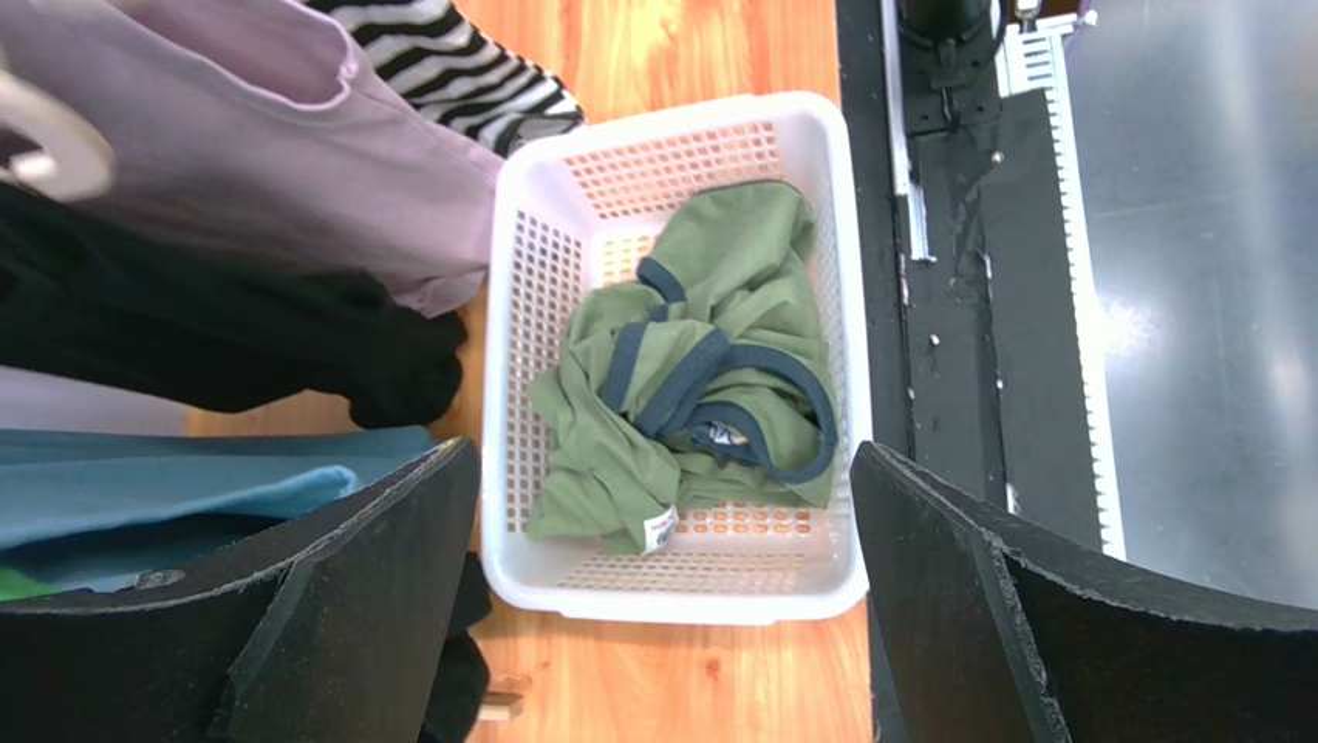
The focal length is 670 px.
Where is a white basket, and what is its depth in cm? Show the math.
Position in the image: (757, 564)
Opposite edges: (672, 621), (683, 107)
Size in the image = √((683 − 672)² + (621 − 107)²) = 514 px
Actual size ≈ 35.4 cm
Depth = focal length × actual size ÷ size in the image = 670 × 35.4 ÷ 514 = 46.1 cm
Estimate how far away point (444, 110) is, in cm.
58.7
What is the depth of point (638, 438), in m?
0.453
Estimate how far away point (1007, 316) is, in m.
0.487
